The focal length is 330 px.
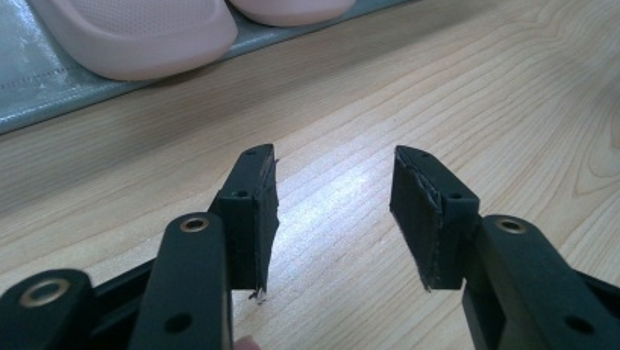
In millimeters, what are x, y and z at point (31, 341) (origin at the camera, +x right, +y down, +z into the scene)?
(-40, 24, 47)

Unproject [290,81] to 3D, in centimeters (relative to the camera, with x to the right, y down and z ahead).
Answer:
(-1.3, -6.0, 21.1)

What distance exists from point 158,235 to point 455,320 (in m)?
0.137

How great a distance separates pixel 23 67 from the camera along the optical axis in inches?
6.86

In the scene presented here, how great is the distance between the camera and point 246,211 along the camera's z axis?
8.0cm

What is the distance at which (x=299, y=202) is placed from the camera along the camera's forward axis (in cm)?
16.4

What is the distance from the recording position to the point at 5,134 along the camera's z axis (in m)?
0.157

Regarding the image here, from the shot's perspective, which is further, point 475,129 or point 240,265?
point 475,129

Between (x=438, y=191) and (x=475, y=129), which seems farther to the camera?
(x=475, y=129)

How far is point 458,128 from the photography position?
21.6 centimetres

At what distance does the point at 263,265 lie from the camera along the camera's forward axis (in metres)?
0.087

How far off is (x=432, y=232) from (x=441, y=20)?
0.273m

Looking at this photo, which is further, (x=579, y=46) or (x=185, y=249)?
(x=579, y=46)

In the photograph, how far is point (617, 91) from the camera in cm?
28.0

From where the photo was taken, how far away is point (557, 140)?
0.228 meters

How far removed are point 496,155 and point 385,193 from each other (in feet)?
0.288

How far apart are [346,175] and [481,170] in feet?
0.286
